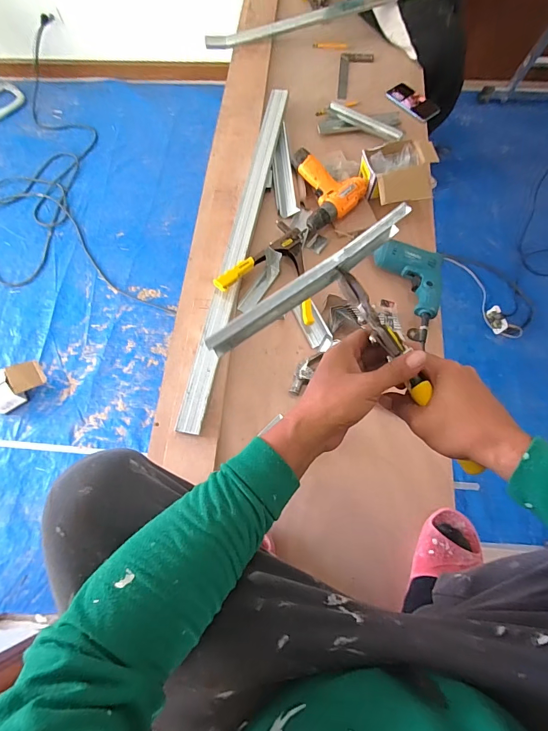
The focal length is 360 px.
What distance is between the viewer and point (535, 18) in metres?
1.772

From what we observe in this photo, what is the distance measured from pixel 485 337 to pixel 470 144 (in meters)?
1.169

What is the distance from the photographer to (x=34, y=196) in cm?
187.7

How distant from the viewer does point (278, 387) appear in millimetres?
793

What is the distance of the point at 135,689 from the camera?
23.2cm

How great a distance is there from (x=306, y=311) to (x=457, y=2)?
4.097ft

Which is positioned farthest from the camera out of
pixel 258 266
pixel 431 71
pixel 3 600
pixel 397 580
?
pixel 3 600

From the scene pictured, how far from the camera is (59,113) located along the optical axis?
6.864ft

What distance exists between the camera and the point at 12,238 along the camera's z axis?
1.795 meters

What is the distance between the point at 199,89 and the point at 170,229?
942 mm

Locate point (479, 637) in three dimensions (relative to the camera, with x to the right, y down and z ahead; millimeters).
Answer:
(175, 232, 310)

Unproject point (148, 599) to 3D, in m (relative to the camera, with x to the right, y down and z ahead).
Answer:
(-0.088, 0.164, 0.256)

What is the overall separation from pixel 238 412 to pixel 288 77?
40.85 inches

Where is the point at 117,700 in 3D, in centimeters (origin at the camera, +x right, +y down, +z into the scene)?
(-9.6, 20.5, 22.3)

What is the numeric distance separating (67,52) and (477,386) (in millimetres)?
2825

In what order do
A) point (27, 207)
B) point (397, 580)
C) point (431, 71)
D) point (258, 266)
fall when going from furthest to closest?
1. point (27, 207)
2. point (431, 71)
3. point (258, 266)
4. point (397, 580)

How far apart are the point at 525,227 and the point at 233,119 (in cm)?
148.2

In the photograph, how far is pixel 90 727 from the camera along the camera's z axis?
20.3cm

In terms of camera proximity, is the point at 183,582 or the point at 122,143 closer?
the point at 183,582

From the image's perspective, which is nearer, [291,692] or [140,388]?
[291,692]

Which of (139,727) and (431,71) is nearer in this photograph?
(139,727)

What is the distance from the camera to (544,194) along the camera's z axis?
1.681m

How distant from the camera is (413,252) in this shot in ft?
2.712
